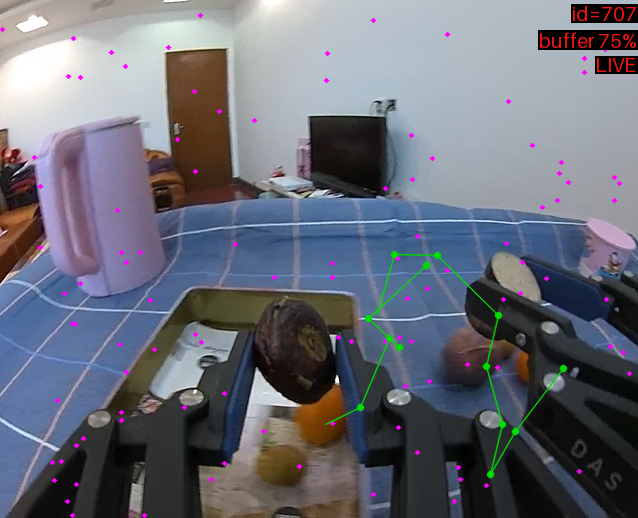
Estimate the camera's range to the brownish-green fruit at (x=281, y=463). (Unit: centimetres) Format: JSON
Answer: {"value_cm": 13.9}
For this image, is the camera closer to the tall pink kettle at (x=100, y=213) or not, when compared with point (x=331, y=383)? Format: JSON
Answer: {"value": false}
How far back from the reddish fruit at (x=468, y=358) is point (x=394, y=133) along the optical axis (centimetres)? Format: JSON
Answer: {"value_cm": 144.3}
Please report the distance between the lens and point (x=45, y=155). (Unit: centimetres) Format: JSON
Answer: {"value_cm": 19.7}
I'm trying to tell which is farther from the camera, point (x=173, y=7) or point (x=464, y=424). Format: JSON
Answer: {"value": "point (x=173, y=7)"}
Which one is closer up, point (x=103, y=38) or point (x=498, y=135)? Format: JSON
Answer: {"value": "point (x=498, y=135)"}
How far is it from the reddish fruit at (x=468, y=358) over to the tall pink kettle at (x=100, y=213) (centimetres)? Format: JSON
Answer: {"value_cm": 38.5}
